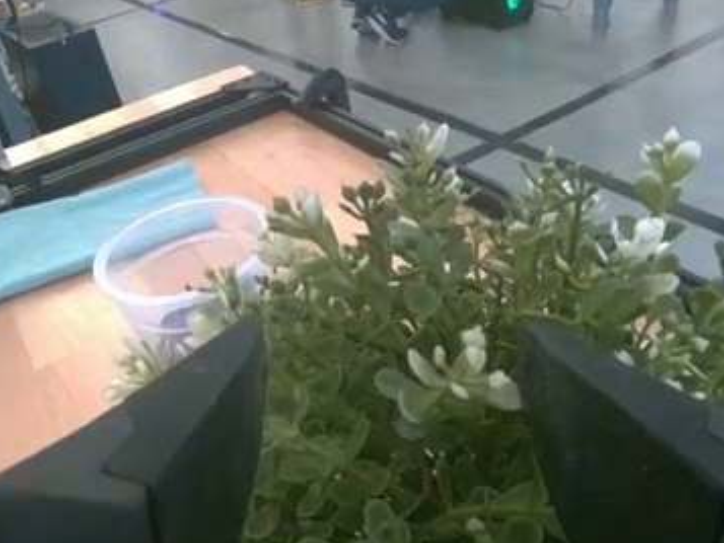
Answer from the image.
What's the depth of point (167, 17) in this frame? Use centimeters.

~393 cm

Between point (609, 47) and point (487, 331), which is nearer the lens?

Point (487, 331)

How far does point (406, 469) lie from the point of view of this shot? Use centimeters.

~12 cm

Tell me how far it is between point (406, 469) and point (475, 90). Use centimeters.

~276 cm

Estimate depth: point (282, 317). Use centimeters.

~12 cm

